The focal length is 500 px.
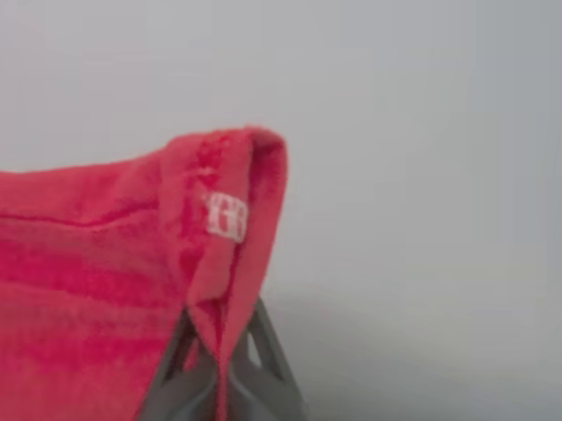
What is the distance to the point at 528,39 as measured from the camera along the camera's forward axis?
24.5cm

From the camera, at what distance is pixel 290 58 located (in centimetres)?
25.2

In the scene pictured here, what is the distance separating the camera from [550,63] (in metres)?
0.25

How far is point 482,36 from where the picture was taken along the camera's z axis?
0.799 feet

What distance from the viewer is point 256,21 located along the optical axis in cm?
24.1

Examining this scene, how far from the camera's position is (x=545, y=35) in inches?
9.64

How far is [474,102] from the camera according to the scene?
0.877ft

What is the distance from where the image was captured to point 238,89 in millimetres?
263
